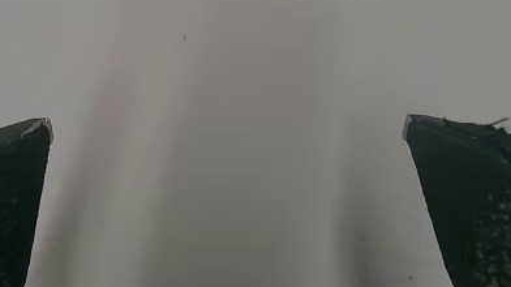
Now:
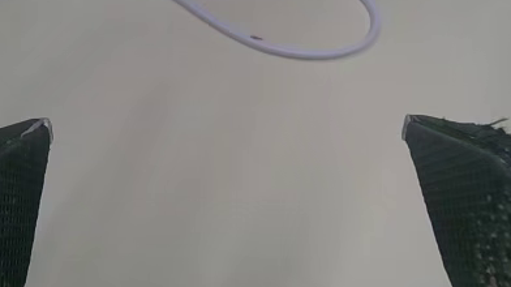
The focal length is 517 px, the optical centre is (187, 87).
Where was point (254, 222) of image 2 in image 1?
[300, 189]
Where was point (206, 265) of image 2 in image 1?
[250, 272]
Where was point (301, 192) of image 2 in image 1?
[352, 127]
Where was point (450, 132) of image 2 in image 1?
on the gripper
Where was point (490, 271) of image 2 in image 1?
on the gripper
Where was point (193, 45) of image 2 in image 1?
out of view
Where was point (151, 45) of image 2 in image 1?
out of view
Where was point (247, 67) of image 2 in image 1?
out of view
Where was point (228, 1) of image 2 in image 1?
out of view
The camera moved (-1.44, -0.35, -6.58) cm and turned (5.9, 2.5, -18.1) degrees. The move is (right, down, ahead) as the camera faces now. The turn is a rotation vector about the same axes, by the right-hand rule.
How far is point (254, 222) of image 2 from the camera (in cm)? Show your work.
Match in image 1: (300, 189)
Lens distortion: small
With the camera's turn undone = (300, 189) rotated by (-5.9, -2.5, 18.1) degrees = (233, 271)
Shift in y = 271 - 222 = 49 px
Pixels from centre = 271 - 87 = 184 px
Depth = (focal length · move down - pixels from centre · move ahead) / shift = (517 · (-0.35) - 184 · (-6.58)) / 49 = (-180.95 - (-1210.72)) / 49 = 1029.77 / 49 = 21.0 cm
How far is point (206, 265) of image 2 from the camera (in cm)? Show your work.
Match in image 1: (250, 272)
Lens distortion: small
With the camera's turn undone = (250, 272) rotated by (-5.9, -2.5, 18.1) degrees = (158, 341)
Shift in y = 341 - 265 = 76 px
Pixels from centre = 341 - 87 = 254 px
Depth = (focal length · move down - pixels from centre · move ahead) / shift = (517 · (-0.35) - 254 · (-6.58)) / 76 = (-180.95 - (-1671.32)) / 76 = 1490.37 / 76 = 19.6 cm
